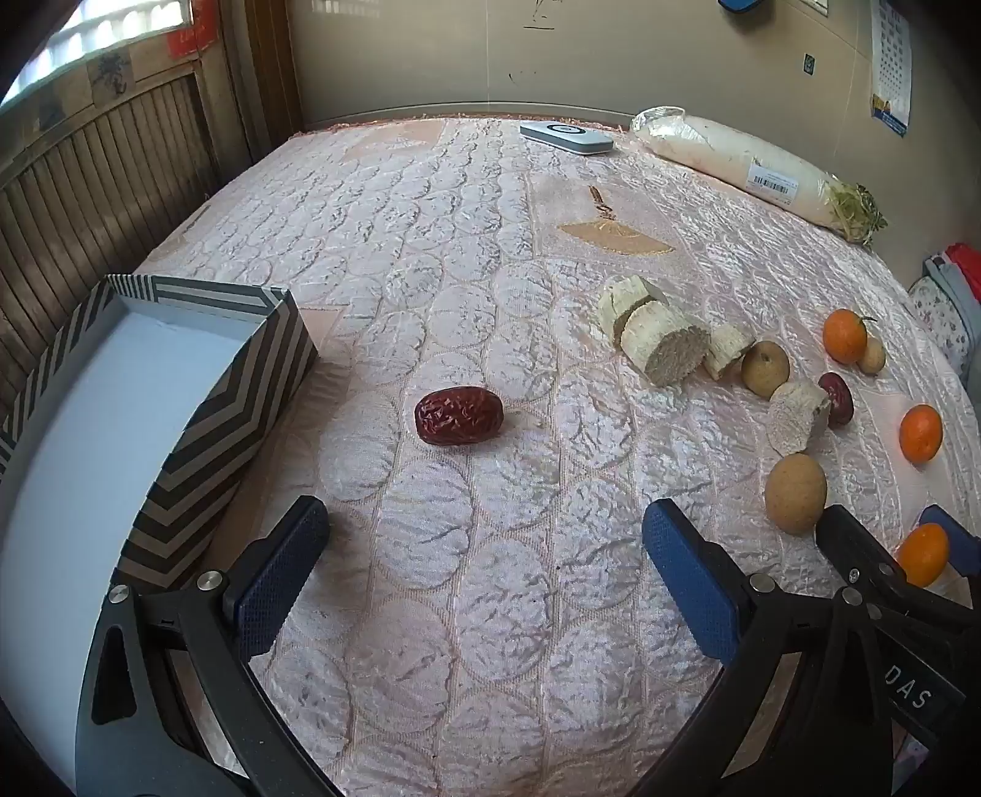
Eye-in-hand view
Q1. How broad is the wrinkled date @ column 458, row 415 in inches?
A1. roughly 0.8 in

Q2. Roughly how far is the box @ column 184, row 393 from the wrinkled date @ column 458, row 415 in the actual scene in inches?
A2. roughly 5.4 in

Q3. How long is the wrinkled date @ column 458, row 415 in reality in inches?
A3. roughly 1.1 in

